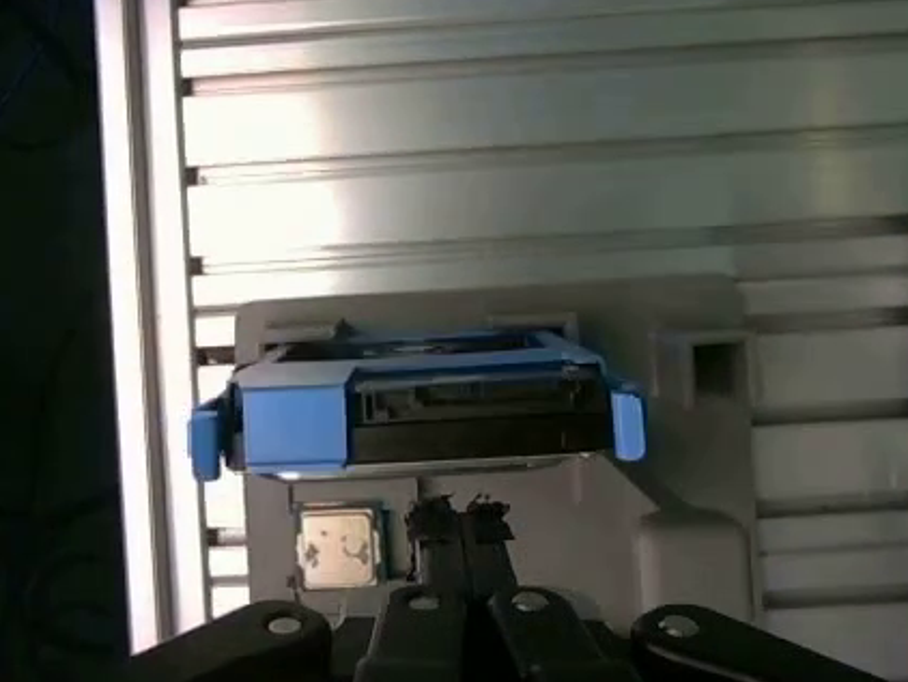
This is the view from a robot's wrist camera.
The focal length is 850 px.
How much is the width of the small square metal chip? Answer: 3.5 centimeters
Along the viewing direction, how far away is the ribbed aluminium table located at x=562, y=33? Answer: 37.0 centimeters
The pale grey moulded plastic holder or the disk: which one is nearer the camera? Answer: The disk
